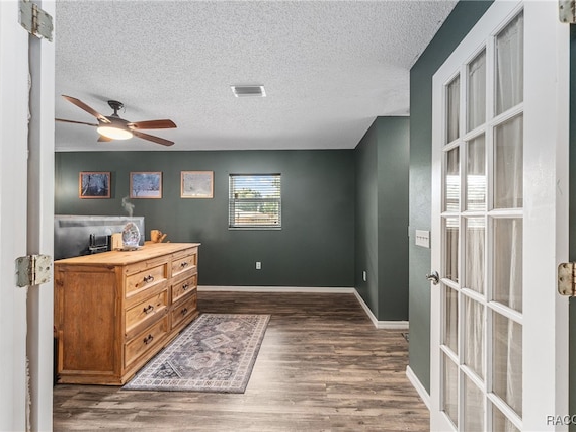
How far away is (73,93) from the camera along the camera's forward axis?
110 inches

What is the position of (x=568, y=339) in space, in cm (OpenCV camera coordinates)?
(79, 35, 80)

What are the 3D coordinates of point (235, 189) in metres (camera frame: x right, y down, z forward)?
(-0.89, -0.45, 5.08)

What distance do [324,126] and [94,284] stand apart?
296 cm

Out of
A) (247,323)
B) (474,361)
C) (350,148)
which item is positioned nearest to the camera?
(474,361)

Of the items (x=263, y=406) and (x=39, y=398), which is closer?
(x=39, y=398)

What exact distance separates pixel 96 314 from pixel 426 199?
2504 millimetres

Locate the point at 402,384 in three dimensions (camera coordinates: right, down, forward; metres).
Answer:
(0.85, 1.25, 2.16)

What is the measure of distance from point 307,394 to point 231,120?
2.92 metres

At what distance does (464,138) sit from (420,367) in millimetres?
1613

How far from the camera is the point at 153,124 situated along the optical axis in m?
2.78

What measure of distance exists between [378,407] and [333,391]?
12.6 inches

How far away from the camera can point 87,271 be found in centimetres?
219

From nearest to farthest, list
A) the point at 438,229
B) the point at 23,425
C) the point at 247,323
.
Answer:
the point at 23,425 < the point at 438,229 < the point at 247,323

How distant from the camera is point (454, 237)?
4.75 feet

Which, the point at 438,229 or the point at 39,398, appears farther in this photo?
the point at 438,229

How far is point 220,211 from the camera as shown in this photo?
508 cm

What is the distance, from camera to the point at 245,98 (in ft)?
9.37

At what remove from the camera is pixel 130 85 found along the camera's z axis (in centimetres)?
262

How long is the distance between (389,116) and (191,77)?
2.15m

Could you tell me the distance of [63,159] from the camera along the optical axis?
526cm

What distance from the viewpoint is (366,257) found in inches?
161

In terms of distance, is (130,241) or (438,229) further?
(130,241)
